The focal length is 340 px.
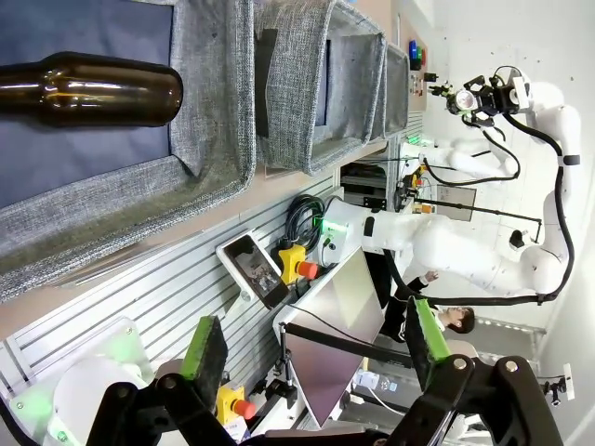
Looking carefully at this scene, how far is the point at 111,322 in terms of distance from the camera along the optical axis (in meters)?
0.425

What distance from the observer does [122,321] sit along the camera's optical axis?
442 mm

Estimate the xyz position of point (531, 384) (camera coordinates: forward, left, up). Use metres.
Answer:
(0.078, -0.071, -0.048)

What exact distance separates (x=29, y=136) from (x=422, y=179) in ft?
7.890

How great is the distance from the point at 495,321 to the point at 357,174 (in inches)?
101.25

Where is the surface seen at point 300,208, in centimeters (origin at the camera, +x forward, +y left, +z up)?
(84.2, -0.5, 4.9)

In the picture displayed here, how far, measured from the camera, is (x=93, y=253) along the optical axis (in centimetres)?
18.2

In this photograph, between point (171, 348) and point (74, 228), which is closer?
point (74, 228)

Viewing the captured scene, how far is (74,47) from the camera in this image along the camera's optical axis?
193 mm

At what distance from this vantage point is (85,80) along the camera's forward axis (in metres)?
0.180

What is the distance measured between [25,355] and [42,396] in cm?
6.7

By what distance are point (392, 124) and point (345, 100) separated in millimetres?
369

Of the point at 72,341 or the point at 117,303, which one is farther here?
the point at 117,303

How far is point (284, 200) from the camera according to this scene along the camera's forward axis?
2.678 feet

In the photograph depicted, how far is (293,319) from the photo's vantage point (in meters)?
0.834

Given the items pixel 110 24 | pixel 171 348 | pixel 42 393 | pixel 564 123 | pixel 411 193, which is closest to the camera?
pixel 110 24

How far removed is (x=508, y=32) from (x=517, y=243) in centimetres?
201.0

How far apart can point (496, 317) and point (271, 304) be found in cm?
372.7

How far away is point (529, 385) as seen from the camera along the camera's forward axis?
78mm

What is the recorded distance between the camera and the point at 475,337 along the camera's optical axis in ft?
10.421

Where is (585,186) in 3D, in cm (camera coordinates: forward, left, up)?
(242.9, -281.5, 41.3)

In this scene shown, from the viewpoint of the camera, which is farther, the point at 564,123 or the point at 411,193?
the point at 411,193

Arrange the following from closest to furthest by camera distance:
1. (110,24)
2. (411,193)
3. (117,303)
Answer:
(110,24) < (117,303) < (411,193)
